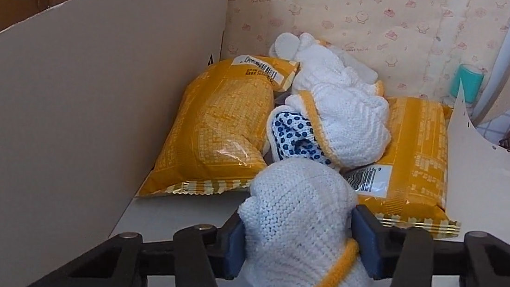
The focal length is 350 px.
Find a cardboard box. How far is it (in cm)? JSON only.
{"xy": [53, 112], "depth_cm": 9.4}
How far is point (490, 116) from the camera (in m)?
0.304
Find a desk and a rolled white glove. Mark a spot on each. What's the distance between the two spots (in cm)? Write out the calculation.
Desk: at (178, 218), depth ≈ 17.1 cm
Rolled white glove: at (296, 218), depth ≈ 11.5 cm
Difference in the image plane ≈ 6.6 cm
Depth difference = 17.1 - 11.5 = 5.6 cm
Total distance = sqrt(difference in the image plane^2 + depth difference^2) = sqrt(6.6^2 + 5.6^2) = 8.7 cm
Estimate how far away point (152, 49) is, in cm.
15.9
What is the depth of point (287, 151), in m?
0.179
